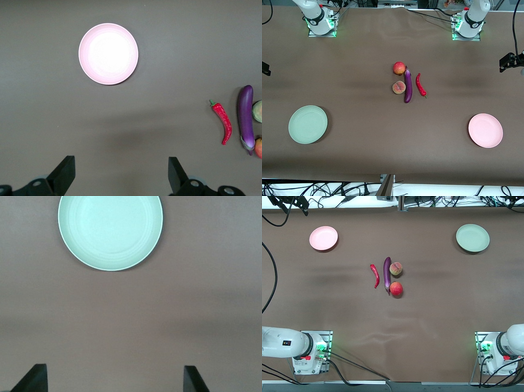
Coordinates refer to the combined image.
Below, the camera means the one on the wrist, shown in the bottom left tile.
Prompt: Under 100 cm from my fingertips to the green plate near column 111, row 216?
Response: Yep

